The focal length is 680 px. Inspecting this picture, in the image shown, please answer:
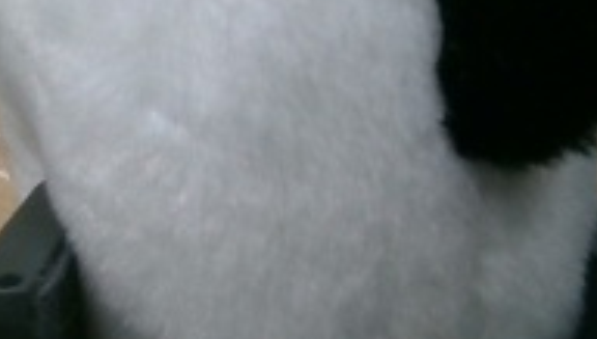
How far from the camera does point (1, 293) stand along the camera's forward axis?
64 millimetres

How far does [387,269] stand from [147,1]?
0.035 metres

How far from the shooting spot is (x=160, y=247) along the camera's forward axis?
0.068 metres

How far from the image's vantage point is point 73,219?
0.238 feet

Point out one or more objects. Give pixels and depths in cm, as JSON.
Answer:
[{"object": "panda plush", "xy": [275, 144], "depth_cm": 6.4}]

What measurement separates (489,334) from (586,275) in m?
0.015

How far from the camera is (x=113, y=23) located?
6.6 centimetres

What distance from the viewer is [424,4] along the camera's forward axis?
62mm

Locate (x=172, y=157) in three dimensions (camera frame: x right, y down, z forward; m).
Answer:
(-0.013, -0.001, 0.066)

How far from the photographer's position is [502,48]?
0.061 metres

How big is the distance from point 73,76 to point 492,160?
0.043 meters

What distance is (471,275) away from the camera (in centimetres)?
6.9

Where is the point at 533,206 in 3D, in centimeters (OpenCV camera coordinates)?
(2.4, 0.4, 7.1)

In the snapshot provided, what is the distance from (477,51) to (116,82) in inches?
1.37

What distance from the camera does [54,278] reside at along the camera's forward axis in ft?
0.222
